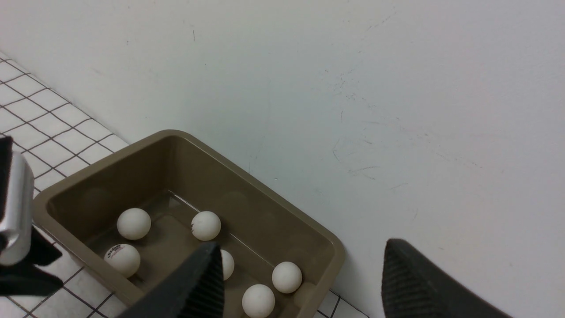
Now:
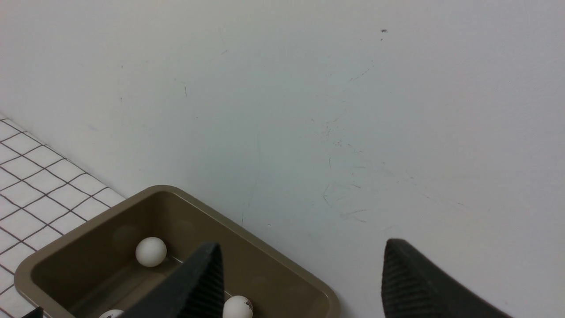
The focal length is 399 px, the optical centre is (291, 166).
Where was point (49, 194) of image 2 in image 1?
[54, 138]
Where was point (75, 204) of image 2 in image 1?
[80, 149]
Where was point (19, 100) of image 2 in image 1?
[22, 40]
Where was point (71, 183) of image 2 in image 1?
[77, 127]
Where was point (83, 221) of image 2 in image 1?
[87, 165]
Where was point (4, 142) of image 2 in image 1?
[8, 83]
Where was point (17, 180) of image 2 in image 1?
[22, 122]
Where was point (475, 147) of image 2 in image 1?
[495, 105]
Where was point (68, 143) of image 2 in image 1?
[73, 86]
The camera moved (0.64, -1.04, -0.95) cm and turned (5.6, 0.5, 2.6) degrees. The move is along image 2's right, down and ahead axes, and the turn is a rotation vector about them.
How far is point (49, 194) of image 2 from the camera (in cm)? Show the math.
In image 1: (54, 138)
Lens distortion: small
Corrected for the turn = (54, 138) rotated by (-5.6, -0.5, -2.6) degrees = (49, 188)
Shift in y = 188 - 194 = -6 px, too small to triangulate
Estimated depth ~ 60.7 cm
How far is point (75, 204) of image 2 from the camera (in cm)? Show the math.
In image 1: (80, 149)
Lens distortion: small
Corrected for the turn = (80, 149) rotated by (-5.6, -0.5, -2.6) degrees = (75, 198)
Shift in y = 198 - 204 = -6 px, too small to triangulate
Estimated depth ~ 60.8 cm
